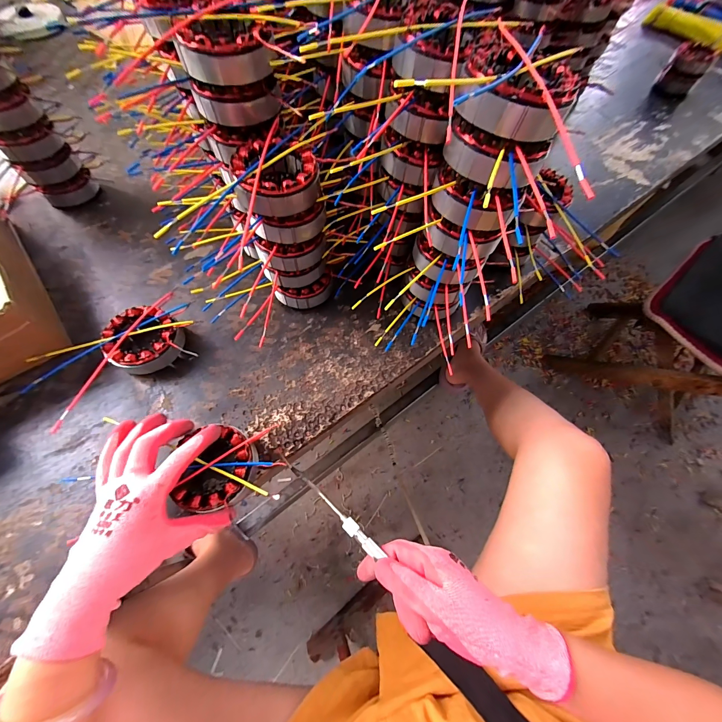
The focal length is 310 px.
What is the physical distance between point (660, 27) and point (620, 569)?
1542mm

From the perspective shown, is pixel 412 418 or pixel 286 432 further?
pixel 412 418

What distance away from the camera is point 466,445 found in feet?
3.019

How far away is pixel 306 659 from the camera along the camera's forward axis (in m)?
0.700

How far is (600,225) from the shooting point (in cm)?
55.9

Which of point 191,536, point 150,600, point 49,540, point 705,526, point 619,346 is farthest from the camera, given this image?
point 619,346

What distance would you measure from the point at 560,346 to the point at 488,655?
1.035 metres

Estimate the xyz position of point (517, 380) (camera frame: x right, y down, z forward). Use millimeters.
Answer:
(512, 62, 1006)

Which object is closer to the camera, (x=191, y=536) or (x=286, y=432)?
(x=191, y=536)

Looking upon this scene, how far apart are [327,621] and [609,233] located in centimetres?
146.7

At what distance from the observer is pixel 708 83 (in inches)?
31.55

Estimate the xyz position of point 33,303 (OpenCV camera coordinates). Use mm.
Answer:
(-426, -75, 399)

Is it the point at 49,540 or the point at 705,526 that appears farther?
the point at 705,526

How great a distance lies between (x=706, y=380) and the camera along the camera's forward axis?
0.712m

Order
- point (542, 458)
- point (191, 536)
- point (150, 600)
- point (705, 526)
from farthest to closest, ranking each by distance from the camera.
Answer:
point (705, 526)
point (542, 458)
point (150, 600)
point (191, 536)

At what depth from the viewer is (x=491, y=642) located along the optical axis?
226mm

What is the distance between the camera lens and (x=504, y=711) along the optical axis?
0.281 meters

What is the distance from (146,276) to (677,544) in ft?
4.365

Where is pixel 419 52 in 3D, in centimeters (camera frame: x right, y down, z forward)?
(4.9, -25.8, 25.7)

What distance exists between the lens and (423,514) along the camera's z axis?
831 mm

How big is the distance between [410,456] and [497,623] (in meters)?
0.671

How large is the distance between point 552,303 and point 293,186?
1.127 metres

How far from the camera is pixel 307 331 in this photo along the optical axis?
1.433 ft
